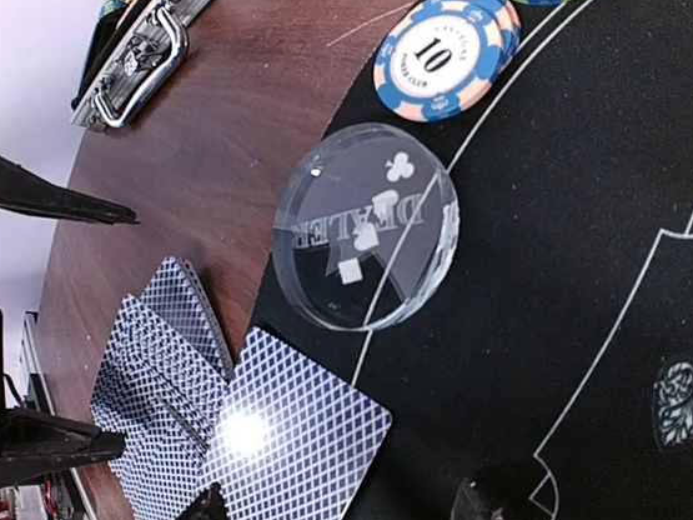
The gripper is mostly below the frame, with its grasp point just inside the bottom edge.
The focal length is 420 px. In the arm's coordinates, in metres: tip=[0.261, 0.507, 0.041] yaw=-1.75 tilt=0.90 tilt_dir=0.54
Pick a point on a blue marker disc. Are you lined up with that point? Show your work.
Blue marker disc: at (437, 63)
Going straight down, the gripper lands at: (391, 492)
Gap right in the image ≈ 0.030 m
Gap up in the image ≈ 0.114 m
Image right, in the arm's axes = (cos(yaw), sin(yaw)) = (cos(-1.75), sin(-1.75)) = (-0.178, -0.984)
Image up, in the arm's axes = (-sin(yaw), cos(yaw)) = (0.984, -0.178)
Move = gap right × image right + gap up × image up = 0.030 × (-0.178, -0.984) + 0.114 × (0.984, -0.178) = (0.107, -0.050) m
Goal = tip + move = (0.261, 0.507) + (0.107, -0.050) = (0.368, 0.457) m
Distance to move = √(0.107² + (-0.050)²) = 0.118 m
Lined up (within 0.02 m)? 0.118 ≥ 0.02, so no
